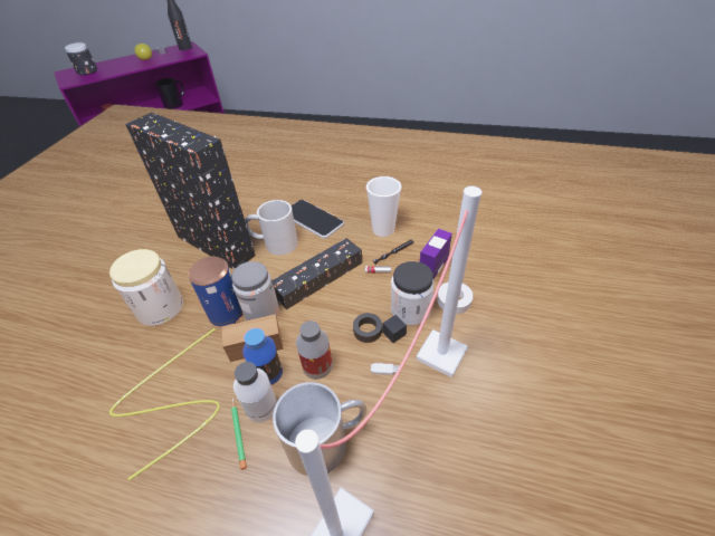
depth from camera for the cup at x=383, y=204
83.6 centimetres
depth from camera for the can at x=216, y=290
68.2 centimetres
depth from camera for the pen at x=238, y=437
59.9 centimetres
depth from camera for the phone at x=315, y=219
94.7 centimetres
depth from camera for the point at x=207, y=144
67.5 centimetres
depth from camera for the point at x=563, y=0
231.8 centimetres
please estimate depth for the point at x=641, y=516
51.6 centimetres
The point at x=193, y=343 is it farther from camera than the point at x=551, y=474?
yes
